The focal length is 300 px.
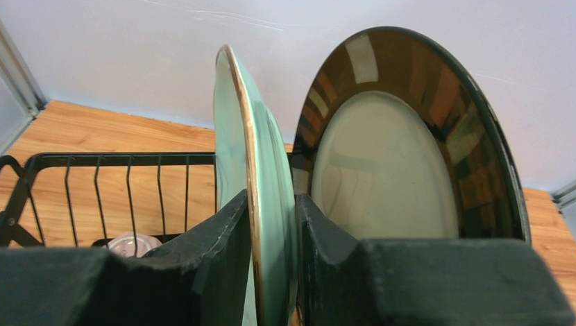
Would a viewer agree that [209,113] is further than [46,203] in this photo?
Yes

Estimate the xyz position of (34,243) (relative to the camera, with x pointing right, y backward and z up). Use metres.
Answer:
(-0.204, -0.235, -0.065)

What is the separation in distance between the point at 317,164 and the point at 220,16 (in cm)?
32.0

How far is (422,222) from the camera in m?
0.138

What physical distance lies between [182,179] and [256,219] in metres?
0.462

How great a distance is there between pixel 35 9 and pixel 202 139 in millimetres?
323

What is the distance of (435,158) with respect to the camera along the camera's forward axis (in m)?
0.127

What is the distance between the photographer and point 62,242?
0.426 m

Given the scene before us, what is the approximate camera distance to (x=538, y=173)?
67.4cm

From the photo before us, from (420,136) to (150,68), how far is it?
515mm

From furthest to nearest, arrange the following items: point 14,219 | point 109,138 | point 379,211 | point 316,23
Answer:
1. point 109,138
2. point 316,23
3. point 14,219
4. point 379,211

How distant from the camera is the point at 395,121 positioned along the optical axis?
156mm

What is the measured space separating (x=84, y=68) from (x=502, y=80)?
73.3 cm

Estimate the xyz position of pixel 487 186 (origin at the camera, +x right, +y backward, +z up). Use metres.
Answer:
(0.064, -0.095, -0.007)

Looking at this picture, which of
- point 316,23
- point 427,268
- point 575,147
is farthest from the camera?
point 575,147

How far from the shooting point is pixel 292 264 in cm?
11.3

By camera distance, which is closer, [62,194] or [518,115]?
[62,194]

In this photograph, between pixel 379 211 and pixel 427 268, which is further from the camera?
pixel 379 211

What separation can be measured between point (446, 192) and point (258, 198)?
0.076 meters

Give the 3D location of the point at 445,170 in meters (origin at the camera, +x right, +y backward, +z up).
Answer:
(0.064, -0.120, -0.003)

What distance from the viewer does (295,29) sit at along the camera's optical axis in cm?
45.6

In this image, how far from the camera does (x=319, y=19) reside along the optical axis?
1.449ft

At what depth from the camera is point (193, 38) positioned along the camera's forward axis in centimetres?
47.5
